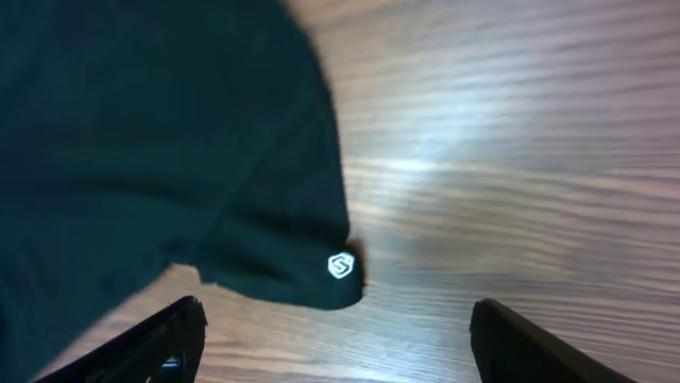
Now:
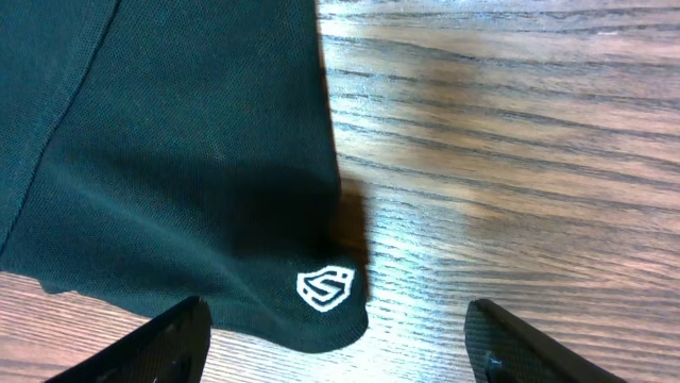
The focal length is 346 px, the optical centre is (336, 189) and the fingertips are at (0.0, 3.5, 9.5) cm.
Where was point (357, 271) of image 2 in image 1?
[355, 260]
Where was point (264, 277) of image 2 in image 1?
[310, 258]
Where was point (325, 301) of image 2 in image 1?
[340, 273]
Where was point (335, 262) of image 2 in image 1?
[344, 252]
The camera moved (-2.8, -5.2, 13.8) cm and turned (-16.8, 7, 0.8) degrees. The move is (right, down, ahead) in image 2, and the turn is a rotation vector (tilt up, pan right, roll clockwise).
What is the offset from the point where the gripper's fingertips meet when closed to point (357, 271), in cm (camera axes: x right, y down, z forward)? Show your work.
In image 1: (355, 260)
Lens distortion: small
Without the rotation = (355, 260) rotated by (16.8, -7, -0.8) degrees = (313, 157)
Shift in y = 157 - 271 = -114 px
Pixels from centre = 157 - 189 = -32 px
Depth = (focal length * move down - pixels from centre * move ahead) / shift = (346 * (-5.2) - (-32) * 13.8) / (-114) = (-1799.2 - (-441.6)) / (-114) = -1357.6 / (-114) = 11.9 cm
Right of the camera = (x - centre x) * depth / focal length = (357 - 336) * 11.9 / 346 = 0.7 cm
Down from the camera = (y - centre y) * depth / focal length = (271 - 189) * 11.9 / 346 = 2.8 cm
Offset = (right, down, depth) - fingertips = (0.7, 2.8, 11.9) - (0.0, 3.5, 9.5) = (0.7, -0.7, 2.4) cm
Between the fingers? no
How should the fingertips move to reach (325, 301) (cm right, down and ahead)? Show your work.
In image 1: (340, 273)
Lens distortion: small
Without the rotation = (340, 273) rotated by (16.8, -7, -0.8) degrees = (298, 170)
Shift in y = 170 - 301 = -131 px
Pixels from centre = 170 - 189 = -19 px
Depth = (focal length * move down - pixels from centre * move ahead) / shift = (346 * (-5.2) - (-19) * 13.8) / (-131) = (-1799.2 - (-262.2)) / (-131) = -1537 / (-131) = 11.7 cm
Right of the camera = (x - centre x) * depth / focal length = (325 - 336) * 11.7 / 346 = -0.4 cm
Down from the camera = (y - centre y) * depth / focal length = (301 - 189) * 11.7 / 346 = 3.8 cm
Offset = (right, down, depth) - fingertips = (-0.4, 3.8, 11.7) - (0.0, 3.5, 9.5) = (-0.4, 0.3, 2.2) cm
Between the fingers? no
